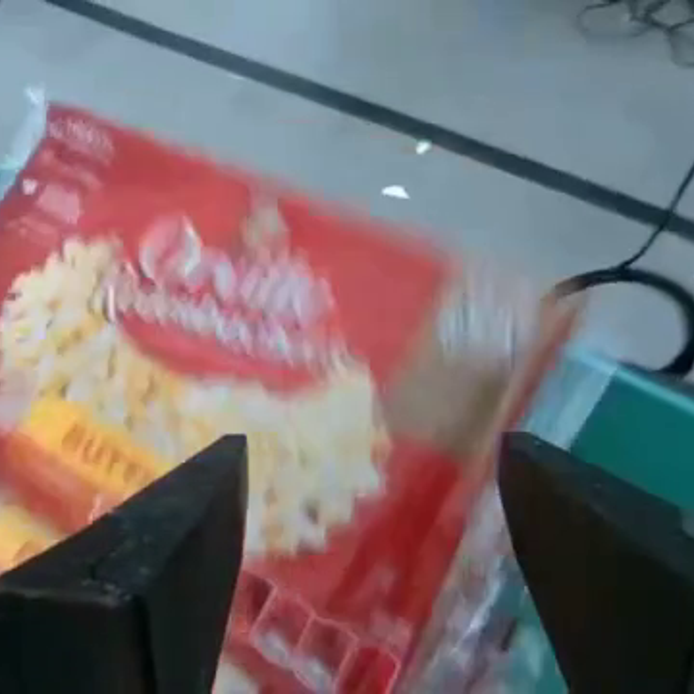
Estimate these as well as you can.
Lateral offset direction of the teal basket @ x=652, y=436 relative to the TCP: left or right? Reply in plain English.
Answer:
Compared with the jaws, the teal basket @ x=652, y=436 is off to the right.
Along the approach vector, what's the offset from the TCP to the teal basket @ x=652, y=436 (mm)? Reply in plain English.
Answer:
Along the gripper's pointing direction, the teal basket @ x=652, y=436 lies ahead of the fingertips by 40 millimeters.
